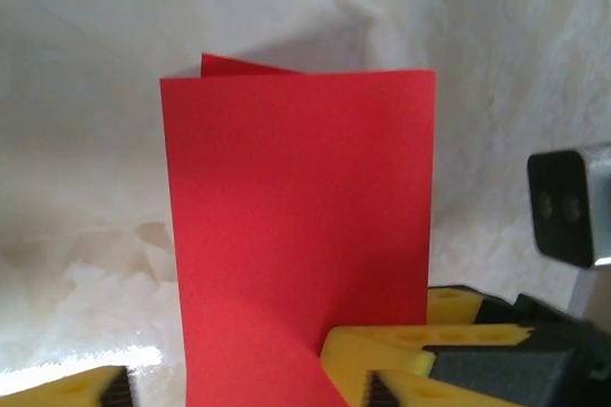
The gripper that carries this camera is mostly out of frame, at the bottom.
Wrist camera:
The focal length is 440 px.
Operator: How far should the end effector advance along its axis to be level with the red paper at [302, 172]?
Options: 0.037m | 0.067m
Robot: 0.067m
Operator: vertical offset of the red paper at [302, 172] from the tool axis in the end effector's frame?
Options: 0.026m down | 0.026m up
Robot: 0.026m up
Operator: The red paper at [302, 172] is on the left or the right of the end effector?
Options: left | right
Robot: right
